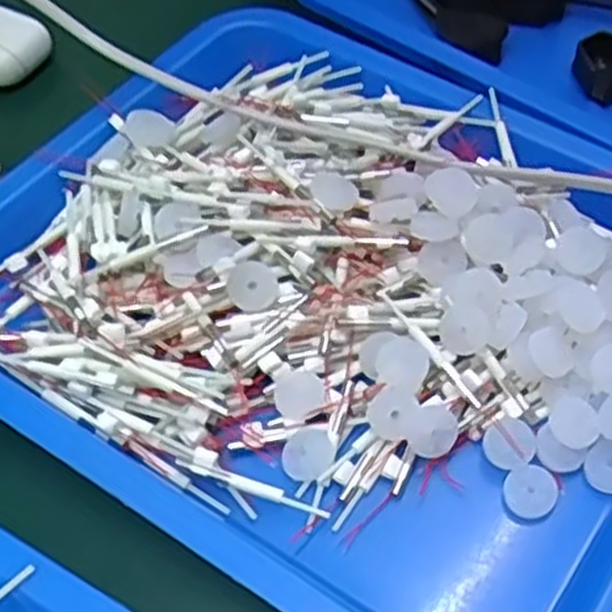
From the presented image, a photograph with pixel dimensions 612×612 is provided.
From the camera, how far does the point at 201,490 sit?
1.104 feet

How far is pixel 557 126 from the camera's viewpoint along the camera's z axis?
41.3 centimetres

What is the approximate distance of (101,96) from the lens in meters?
0.438

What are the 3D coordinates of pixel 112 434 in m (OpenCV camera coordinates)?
(-0.076, 0.051, 0.343)

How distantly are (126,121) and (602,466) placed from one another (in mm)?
271

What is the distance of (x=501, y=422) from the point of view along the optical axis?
0.331 metres

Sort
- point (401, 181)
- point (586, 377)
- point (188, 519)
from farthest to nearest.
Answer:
point (401, 181), point (586, 377), point (188, 519)

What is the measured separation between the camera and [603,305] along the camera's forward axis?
34.0 cm

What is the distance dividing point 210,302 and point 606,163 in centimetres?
19.6

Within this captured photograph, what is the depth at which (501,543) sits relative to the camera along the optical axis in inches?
12.42

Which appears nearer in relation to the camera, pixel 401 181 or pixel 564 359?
pixel 564 359

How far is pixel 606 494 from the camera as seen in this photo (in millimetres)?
321

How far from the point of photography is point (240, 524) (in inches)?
12.97

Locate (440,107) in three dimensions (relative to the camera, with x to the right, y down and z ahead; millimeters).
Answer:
(69, -99, 433)

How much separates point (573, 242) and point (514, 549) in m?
0.135

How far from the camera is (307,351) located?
0.358 m

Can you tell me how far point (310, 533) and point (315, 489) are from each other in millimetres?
18

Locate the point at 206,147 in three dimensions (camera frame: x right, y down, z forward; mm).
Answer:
(-46, -75, 425)

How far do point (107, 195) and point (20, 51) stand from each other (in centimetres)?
13.5

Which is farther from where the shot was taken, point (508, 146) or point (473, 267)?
point (508, 146)

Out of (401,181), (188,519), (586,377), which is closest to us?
(188,519)
